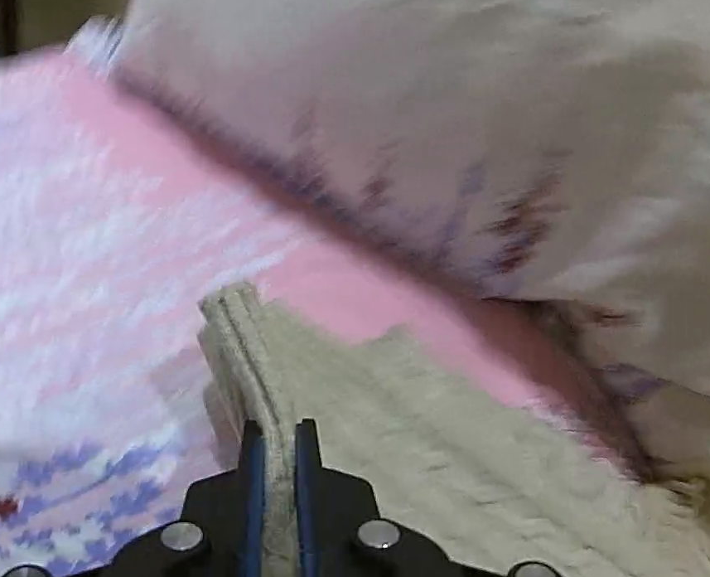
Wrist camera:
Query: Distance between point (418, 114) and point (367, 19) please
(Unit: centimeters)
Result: 4.3
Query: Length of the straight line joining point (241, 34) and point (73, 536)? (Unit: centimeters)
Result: 22.4
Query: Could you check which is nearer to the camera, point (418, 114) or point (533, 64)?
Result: point (533, 64)
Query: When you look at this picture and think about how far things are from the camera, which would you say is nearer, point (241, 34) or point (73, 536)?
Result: point (73, 536)
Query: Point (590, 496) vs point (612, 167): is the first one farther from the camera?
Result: yep
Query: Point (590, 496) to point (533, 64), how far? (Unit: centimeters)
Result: 16.1
